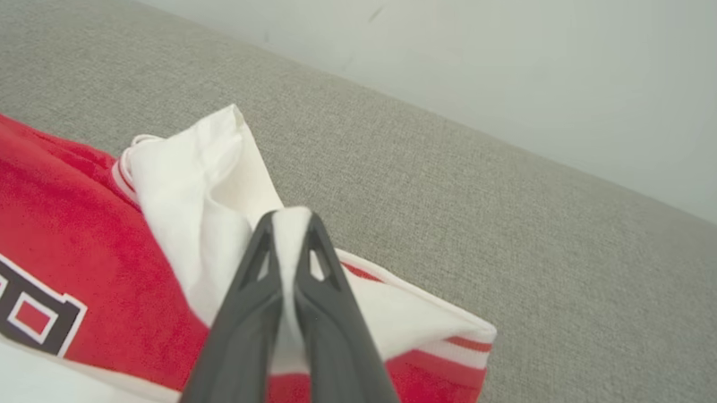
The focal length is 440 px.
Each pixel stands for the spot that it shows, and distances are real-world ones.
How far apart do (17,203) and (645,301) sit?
30.5 cm

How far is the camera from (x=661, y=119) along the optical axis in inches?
17.44

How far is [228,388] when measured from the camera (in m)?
0.06

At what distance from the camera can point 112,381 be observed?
0.14 m

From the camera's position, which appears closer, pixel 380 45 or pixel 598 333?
pixel 598 333

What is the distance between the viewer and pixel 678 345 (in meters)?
0.23

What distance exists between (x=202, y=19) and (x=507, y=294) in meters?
0.47

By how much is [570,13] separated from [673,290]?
0.26m

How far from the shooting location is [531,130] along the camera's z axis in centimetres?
48.5

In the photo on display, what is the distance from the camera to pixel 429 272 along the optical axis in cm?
21.2

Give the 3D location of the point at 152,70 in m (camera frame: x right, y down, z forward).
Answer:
(-0.130, -0.083, 0.261)

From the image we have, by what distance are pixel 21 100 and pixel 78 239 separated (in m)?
0.10

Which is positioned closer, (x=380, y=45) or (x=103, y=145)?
(x=103, y=145)

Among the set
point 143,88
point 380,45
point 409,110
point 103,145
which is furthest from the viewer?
point 380,45

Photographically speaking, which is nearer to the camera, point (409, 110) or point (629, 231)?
point (629, 231)

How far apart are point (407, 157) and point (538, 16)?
0.790ft

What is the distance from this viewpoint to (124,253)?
0.542 ft

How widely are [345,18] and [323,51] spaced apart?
46 mm

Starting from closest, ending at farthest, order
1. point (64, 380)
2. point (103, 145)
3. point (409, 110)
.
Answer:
point (64, 380) < point (103, 145) < point (409, 110)

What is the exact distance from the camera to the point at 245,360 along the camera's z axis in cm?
6.5

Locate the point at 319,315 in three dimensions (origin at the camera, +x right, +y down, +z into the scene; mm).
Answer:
(-7, 19, 74)

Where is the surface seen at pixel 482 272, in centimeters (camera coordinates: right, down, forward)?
(5.9, 3.4, 22.3)

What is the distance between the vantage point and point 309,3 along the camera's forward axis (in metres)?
0.46
